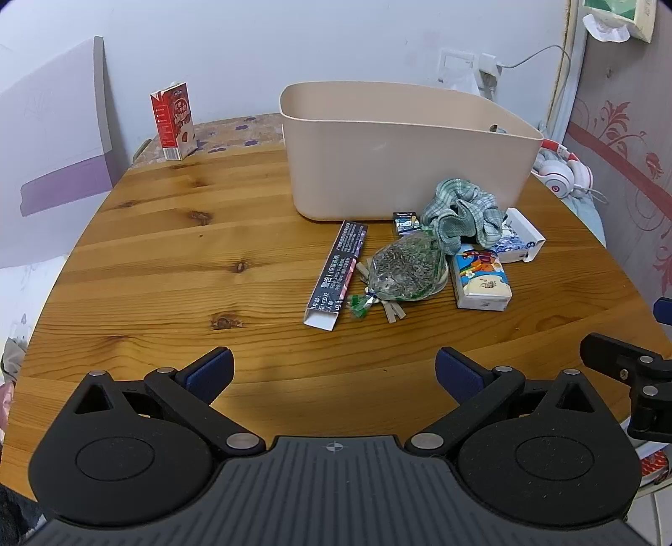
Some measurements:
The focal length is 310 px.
<question>How far is point [217, 517] from where the picture was taken?</question>
<answer>38 mm.</answer>
<question>What's farther from the viewpoint: point [494, 405] or point [293, 30]?</question>
<answer>Point [293, 30].</answer>
<question>what is distance of point [295, 275] to the camera</question>
<answer>281 mm.</answer>
<question>Which is nearer to us in this shot, point [557, 338] or point [514, 164]?</question>
<answer>Point [557, 338].</answer>
<question>Between point [293, 30] and point [217, 517], what's the distance?</question>
<answer>739 mm.</answer>
<question>I want to know how far point [557, 338] is from point [295, 275].</question>
<answer>252 mm.</answer>
<question>Now find how far point [523, 395] is from point [514, 164].</question>
<answer>286 mm.</answer>
